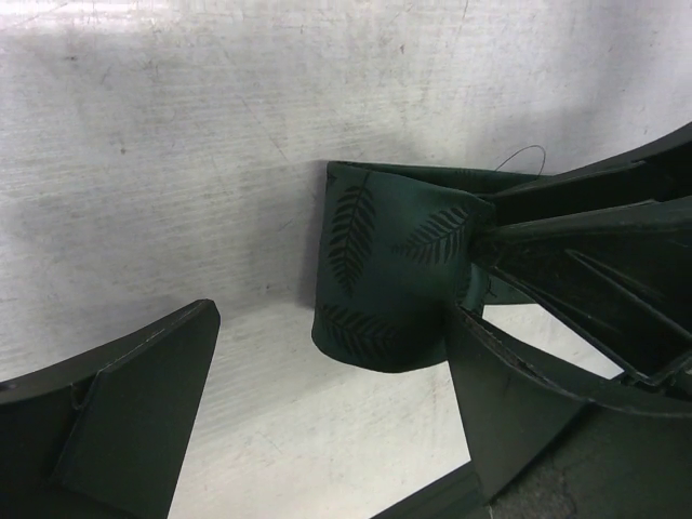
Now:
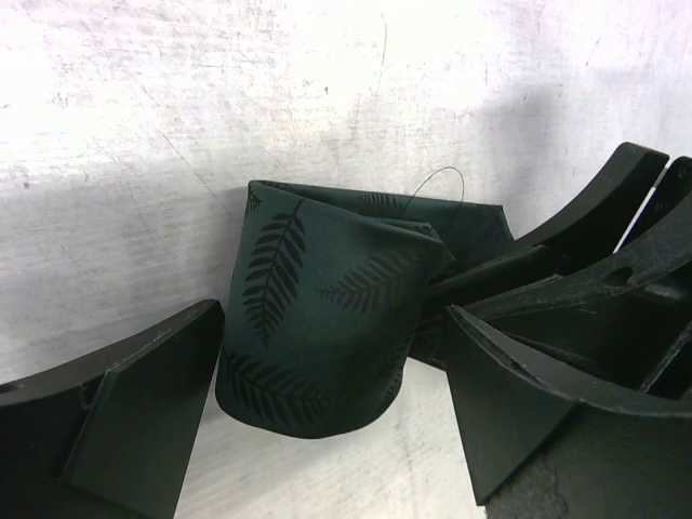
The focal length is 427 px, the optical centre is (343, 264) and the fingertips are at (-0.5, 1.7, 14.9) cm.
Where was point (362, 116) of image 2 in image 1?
[435, 76]
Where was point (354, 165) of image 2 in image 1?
[420, 127]
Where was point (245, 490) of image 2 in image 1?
[295, 410]
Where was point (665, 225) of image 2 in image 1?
out of view
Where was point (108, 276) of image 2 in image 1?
[191, 233]
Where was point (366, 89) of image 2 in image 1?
[442, 46]
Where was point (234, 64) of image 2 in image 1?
[313, 24]
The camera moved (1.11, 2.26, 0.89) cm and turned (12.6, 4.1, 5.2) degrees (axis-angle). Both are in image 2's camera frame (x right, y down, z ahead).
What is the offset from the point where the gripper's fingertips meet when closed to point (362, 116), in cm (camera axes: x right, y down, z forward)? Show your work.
Match in image 1: (435, 76)
Lens distortion: small
With the camera's turn undone = (435, 76) rotated by (-12.6, -4.1, -5.2) degrees = (386, 176)
Shift in y = 176 - 116 = 60 px
Pixels from centre = 176 - 264 = -88 px
Depth = (focal length * move down - pixels from centre * move ahead) / shift = (427 * 2.26 - (-88) * 0.89) / 60 = (965.02 - (-78.32)) / 60 = 1043.34 / 60 = 17.4 cm
Right of the camera = (x - centre x) * depth / focal length = (362 - 343) * 17.4 / 427 = 0.8 cm
Down from the camera = (y - centre y) * depth / focal length = (116 - 264) * 17.4 / 427 = -6.0 cm
Offset = (right, down, depth) - fingertips = (0.8, -6.0, 17.4) - (-0.5, 1.7, 14.9) = (1.3, -7.7, 2.5) cm
Between the fingers? no
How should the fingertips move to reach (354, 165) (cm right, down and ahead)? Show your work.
Match in image 1: (420, 127)
Lens distortion: small
With the camera's turn undone = (420, 127) rotated by (-12.6, -4.1, -5.2) degrees = (378, 221)
Shift in y = 221 - 165 = 56 px
Pixels from centre = 221 - 264 = -43 px
Depth = (focal length * move down - pixels from centre * move ahead) / shift = (427 * 2.26 - (-43) * 0.89) / 56 = (965.02 - (-38.27)) / 56 = 1003.29 / 56 = 17.9 cm
Right of the camera = (x - centre x) * depth / focal length = (354 - 343) * 17.9 / 427 = 0.5 cm
Down from the camera = (y - centre y) * depth / focal length = (165 - 264) * 17.9 / 427 = -4.2 cm
Offset = (right, down, depth) - fingertips = (0.5, -4.2, 17.9) - (-0.5, 1.7, 14.9) = (1.0, -5.9, 3.0) cm
Between the fingers? no
